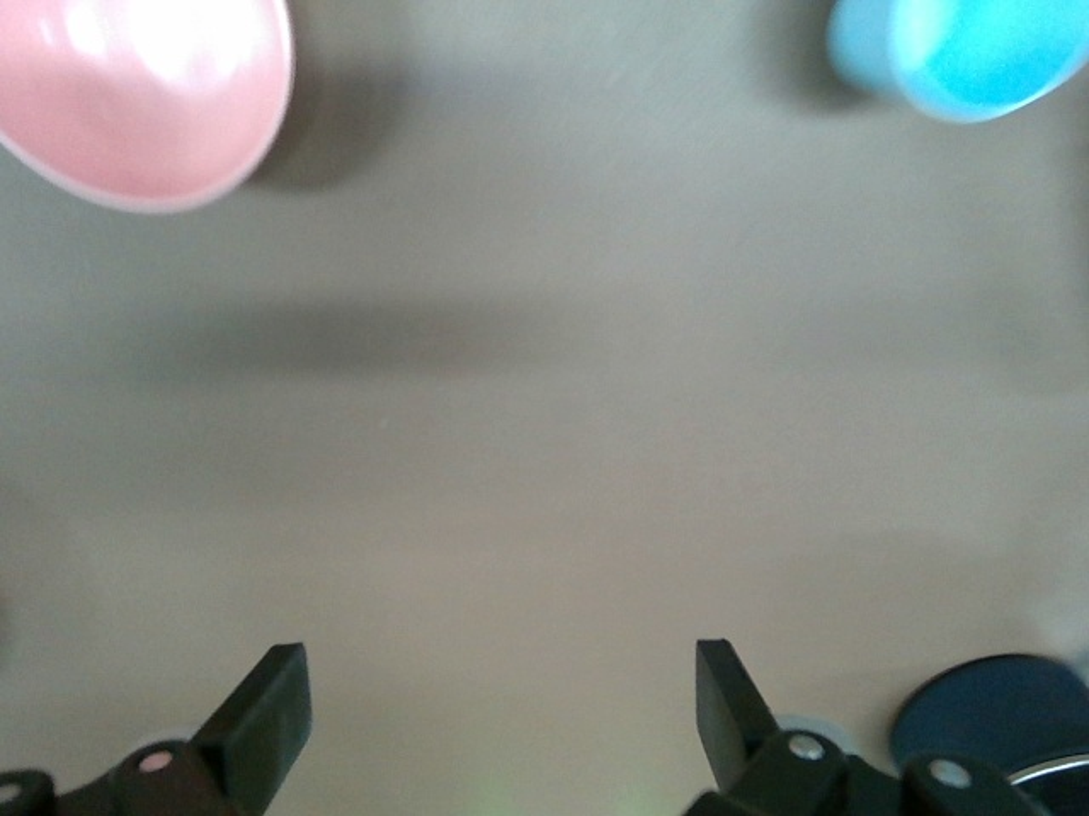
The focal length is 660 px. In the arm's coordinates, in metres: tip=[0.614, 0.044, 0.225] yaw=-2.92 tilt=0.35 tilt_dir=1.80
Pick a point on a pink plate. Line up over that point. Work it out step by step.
Pink plate: pixel (145, 106)
Where the gripper would land: (522, 331)
Gap right in the picture ≈ -0.169 m
Gap up in the picture ≈ 0.119 m
Picture right, in the arm's axes = (cos(yaw), sin(yaw)) = (cos(-2.92), sin(-2.92)) = (-0.976, -0.220)
Picture up, in the arm's axes = (-sin(yaw), cos(yaw)) = (0.220, -0.976)
Move = gap right × picture right + gap up × picture up = -0.169 × (-0.976, -0.220) + 0.119 × (0.220, -0.976) = (0.191, -0.079) m
Target = tip + move = (0.614, 0.044) + (0.191, -0.079) = (0.805, -0.035) m
Distance to move = √(0.191² + (-0.079)²) = 0.207 m
Already lined up (within 0.02 m)? 0.207 ≥ 0.02, so no
